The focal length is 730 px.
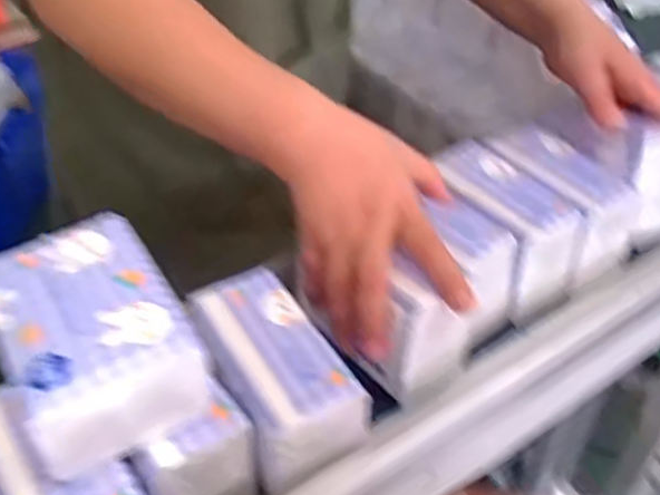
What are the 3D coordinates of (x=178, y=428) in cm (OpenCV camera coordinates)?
(-8.3, 9.9, 40.1)

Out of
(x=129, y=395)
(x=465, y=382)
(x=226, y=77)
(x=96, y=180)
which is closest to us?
(x=129, y=395)

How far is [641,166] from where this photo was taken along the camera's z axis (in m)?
0.57

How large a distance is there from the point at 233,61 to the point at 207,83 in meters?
0.02

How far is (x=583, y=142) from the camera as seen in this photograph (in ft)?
1.98

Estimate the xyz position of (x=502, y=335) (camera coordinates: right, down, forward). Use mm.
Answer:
(135, 68, 581)

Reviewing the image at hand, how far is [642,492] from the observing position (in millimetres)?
1069

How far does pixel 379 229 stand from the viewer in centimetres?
48.0

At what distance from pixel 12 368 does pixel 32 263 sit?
68mm

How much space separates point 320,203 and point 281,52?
0.24m

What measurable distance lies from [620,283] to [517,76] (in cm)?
29.9

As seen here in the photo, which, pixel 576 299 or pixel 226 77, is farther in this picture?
pixel 576 299

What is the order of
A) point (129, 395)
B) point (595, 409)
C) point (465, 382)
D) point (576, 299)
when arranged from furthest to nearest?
point (595, 409) > point (576, 299) > point (465, 382) > point (129, 395)

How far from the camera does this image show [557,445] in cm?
129.0

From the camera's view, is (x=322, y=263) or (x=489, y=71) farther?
(x=489, y=71)

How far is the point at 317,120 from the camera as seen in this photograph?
1.594 ft

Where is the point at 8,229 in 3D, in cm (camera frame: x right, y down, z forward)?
(-75.7, -4.4, 170.1)

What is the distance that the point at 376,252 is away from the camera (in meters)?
0.48

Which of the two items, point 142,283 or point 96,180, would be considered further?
point 96,180

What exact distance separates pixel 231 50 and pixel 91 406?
252 mm

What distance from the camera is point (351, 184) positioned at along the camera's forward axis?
48.4 centimetres

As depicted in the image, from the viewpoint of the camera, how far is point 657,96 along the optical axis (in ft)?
1.99
